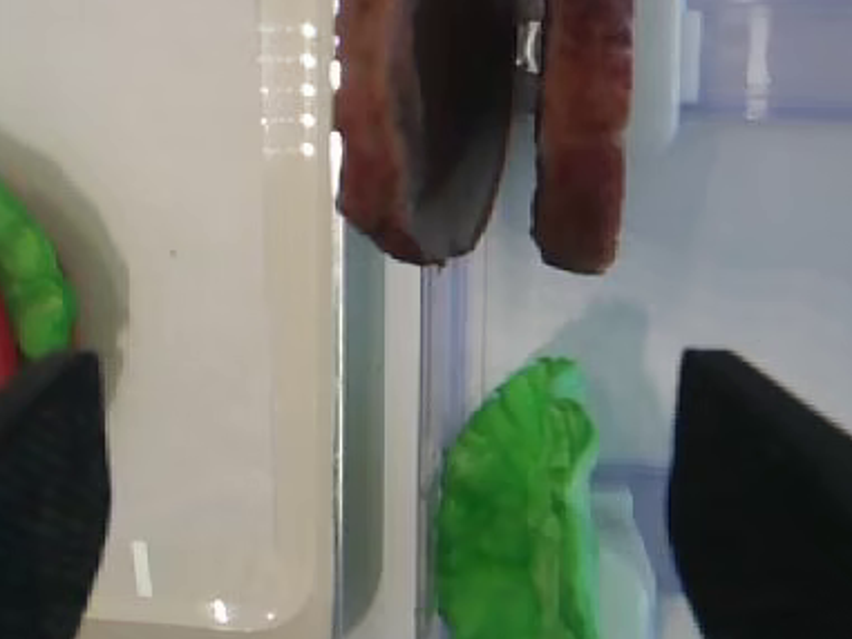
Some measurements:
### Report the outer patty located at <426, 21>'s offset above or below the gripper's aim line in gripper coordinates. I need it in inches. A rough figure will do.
up: 1

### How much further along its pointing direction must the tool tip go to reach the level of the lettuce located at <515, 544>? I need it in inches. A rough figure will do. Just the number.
5

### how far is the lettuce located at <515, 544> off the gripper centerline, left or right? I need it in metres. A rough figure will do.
right: 0.03

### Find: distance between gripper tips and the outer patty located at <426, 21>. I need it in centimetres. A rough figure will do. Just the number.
10

